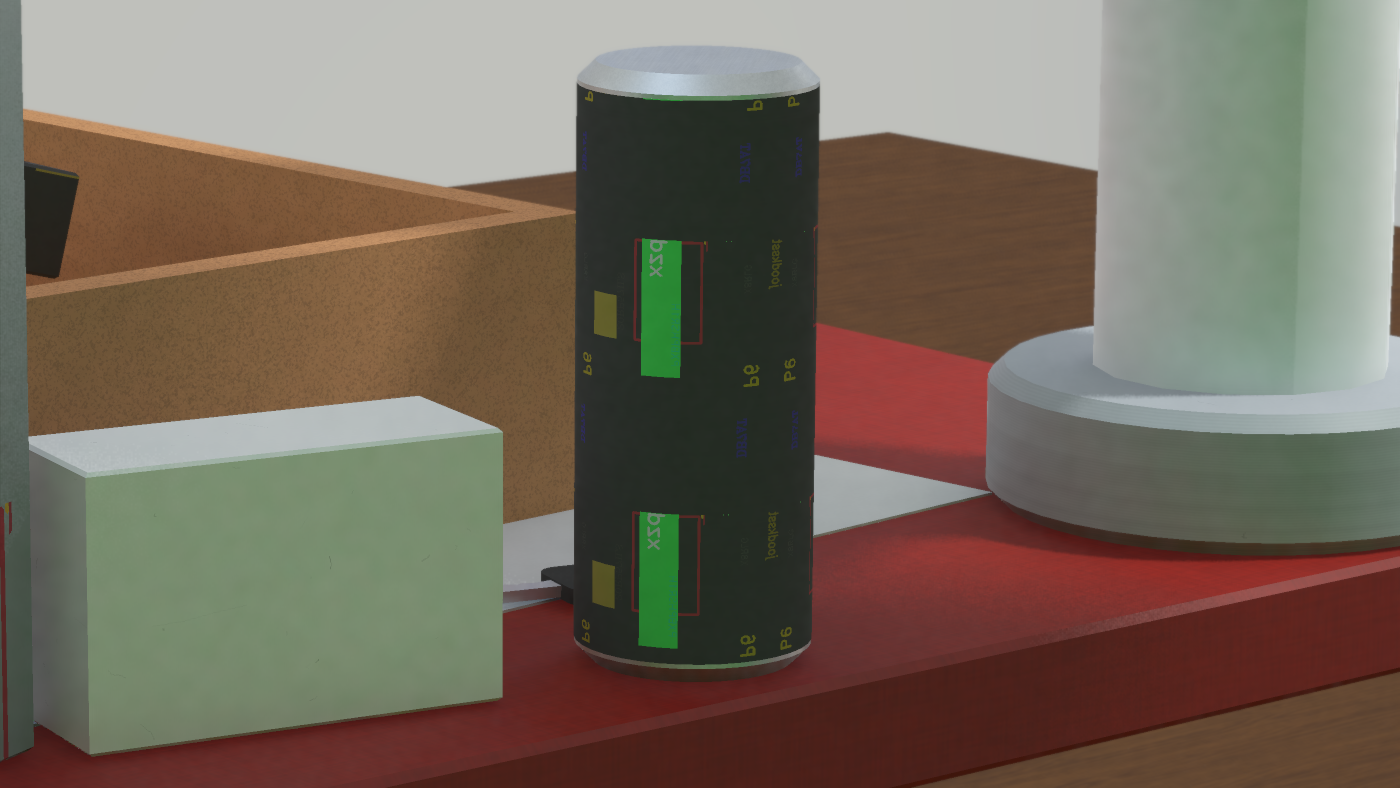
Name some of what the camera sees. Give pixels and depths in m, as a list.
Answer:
- block (264, 572): 1.055 m

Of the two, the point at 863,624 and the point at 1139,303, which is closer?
the point at 863,624

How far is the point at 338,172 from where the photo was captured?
1309 millimetres

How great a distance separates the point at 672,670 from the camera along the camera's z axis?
1105mm

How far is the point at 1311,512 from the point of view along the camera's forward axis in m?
1.23

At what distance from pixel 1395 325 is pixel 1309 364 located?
4.88 metres

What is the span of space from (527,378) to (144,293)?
0.12 m

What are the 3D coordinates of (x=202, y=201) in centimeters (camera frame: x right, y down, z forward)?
(-13.1, -5.1, 134.0)

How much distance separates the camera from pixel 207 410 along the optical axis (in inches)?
46.36

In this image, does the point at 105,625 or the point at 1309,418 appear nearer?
the point at 105,625

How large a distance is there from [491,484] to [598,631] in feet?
0.17

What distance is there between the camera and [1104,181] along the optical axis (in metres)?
1.26

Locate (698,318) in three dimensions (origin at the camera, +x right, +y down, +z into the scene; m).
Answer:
(0.000, -0.016, 1.088)

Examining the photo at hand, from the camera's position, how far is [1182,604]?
1.18 m

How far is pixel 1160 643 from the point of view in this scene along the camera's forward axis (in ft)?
3.86

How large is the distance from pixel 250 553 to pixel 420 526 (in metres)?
0.04

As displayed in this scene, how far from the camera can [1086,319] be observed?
6.09 metres
